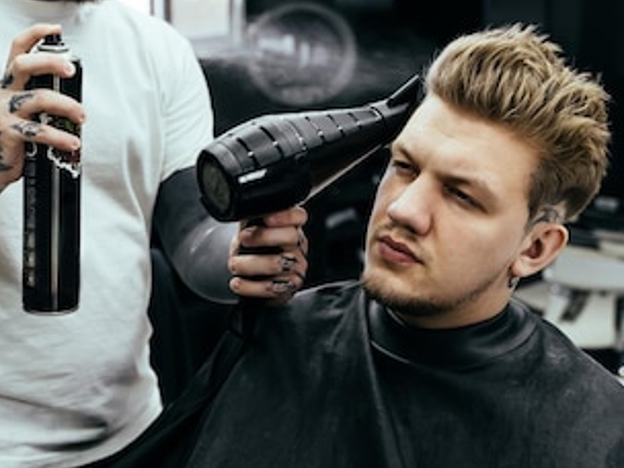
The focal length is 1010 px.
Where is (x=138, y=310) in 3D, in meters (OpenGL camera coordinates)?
(-0.20, -0.09, -1.17)

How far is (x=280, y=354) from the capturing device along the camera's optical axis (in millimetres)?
1276

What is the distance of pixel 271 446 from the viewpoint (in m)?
1.22

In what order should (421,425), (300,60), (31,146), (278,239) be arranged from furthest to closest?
(300,60)
(421,425)
(278,239)
(31,146)

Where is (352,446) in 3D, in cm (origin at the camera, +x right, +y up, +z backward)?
(5, -25, -123)

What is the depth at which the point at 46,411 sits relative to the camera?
3.65 ft

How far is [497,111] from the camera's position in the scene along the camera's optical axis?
3.78 feet

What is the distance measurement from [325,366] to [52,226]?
49cm

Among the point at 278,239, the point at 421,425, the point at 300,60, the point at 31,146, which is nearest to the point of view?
the point at 31,146

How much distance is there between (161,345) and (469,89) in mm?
997

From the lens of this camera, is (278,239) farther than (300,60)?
No

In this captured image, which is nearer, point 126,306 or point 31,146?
point 31,146

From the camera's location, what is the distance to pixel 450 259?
116cm

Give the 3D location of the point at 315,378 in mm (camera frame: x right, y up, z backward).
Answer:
(3, -180, -1275)

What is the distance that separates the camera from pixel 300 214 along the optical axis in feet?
3.38

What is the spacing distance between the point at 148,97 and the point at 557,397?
58 cm

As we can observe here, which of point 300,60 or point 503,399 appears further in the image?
point 300,60

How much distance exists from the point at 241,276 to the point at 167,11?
3139 millimetres

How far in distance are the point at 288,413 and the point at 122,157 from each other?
1.23 feet

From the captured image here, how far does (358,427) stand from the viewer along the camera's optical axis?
124 centimetres

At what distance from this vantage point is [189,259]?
115cm

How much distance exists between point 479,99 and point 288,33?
209 inches

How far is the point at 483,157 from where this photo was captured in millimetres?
1148
